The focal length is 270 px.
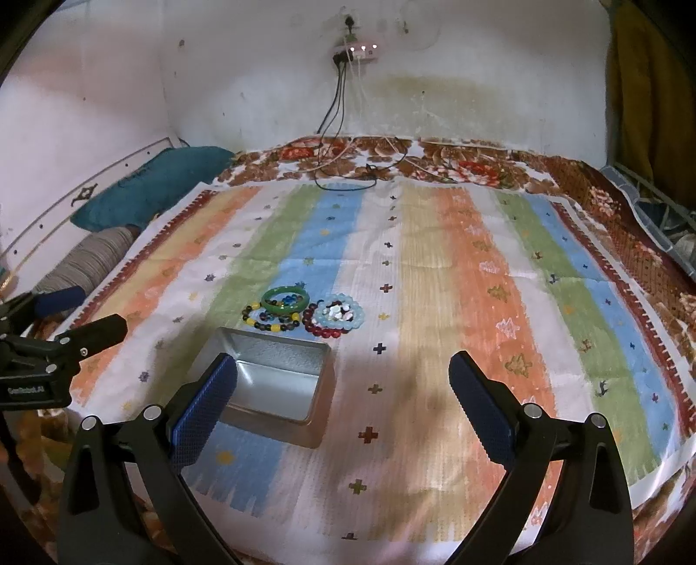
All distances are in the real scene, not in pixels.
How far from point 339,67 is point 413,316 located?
0.940 meters

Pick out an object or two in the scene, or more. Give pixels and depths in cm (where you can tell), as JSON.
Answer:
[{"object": "green bangle", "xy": [286, 299]}, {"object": "striped cloth", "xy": [435, 283], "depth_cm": 41.3}, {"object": "light blue bead bracelet", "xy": [339, 315]}]

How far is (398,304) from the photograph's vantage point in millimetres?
387

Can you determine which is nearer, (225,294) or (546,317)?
(546,317)

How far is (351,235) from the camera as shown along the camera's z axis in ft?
1.746

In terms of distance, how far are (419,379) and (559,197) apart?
84.0 centimetres

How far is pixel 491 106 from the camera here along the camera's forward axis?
29.72 inches

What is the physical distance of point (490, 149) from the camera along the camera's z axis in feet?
2.770

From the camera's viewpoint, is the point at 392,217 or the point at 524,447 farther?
the point at 392,217

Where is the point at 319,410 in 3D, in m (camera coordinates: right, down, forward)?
(-0.026, 0.118, 0.229)

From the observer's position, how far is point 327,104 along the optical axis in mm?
891

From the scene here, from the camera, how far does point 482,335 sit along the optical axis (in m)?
0.331

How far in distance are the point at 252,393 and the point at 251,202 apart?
1.942 feet

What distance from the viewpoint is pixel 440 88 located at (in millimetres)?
763

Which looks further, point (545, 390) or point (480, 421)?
point (545, 390)

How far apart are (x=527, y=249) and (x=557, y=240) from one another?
0.440 ft

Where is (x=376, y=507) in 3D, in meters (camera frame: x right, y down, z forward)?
(0.026, 0.201, 0.177)

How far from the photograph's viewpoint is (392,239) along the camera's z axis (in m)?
0.512
